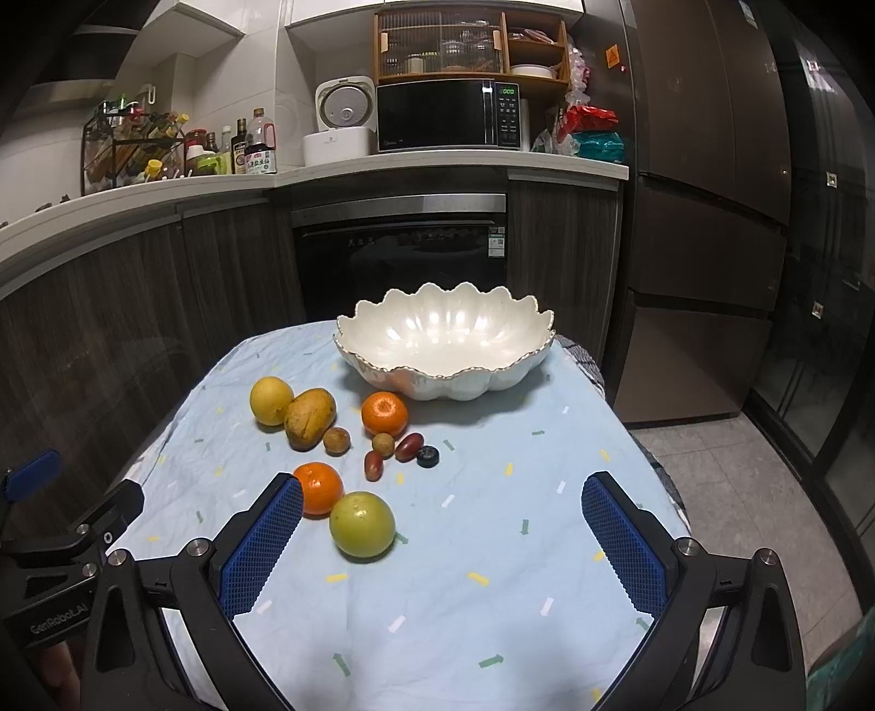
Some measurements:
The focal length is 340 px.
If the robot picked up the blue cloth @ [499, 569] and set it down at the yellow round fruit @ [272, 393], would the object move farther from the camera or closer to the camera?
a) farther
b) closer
a

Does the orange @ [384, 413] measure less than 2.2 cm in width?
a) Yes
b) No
b

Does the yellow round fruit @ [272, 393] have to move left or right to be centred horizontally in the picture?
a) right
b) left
a

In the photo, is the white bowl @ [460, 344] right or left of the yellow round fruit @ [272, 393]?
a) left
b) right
b

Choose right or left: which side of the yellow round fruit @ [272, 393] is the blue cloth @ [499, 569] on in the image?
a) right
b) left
a

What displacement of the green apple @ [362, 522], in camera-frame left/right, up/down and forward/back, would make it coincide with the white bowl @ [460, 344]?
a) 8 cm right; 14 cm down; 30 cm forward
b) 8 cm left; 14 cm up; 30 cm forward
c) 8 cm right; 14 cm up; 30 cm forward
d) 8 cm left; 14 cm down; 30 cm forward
c

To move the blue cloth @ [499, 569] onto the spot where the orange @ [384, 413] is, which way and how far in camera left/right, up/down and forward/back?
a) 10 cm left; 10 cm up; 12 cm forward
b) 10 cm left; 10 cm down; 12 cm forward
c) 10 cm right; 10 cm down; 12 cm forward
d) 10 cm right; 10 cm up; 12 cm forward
a

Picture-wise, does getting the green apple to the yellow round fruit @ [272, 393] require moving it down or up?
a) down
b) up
b

